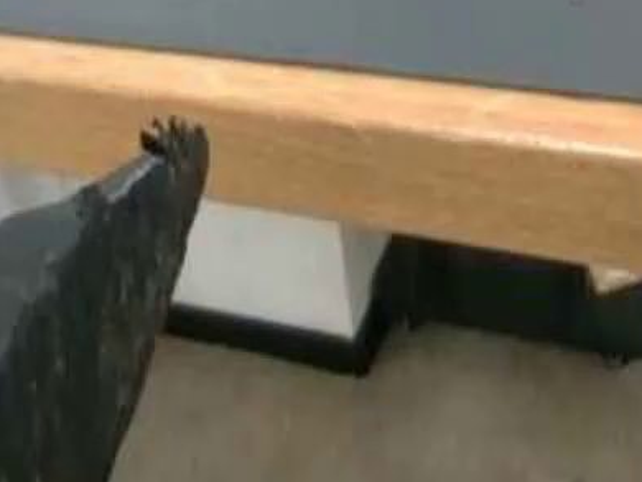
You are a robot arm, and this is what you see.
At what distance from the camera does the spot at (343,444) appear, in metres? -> 1.176 metres
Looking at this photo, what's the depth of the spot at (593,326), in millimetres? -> 1132 millimetres
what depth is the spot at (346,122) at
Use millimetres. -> 193 millimetres
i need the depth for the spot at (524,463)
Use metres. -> 1.083 metres
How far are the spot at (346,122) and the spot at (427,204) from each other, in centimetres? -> 2.5 centimetres
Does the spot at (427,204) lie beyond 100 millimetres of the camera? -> Yes
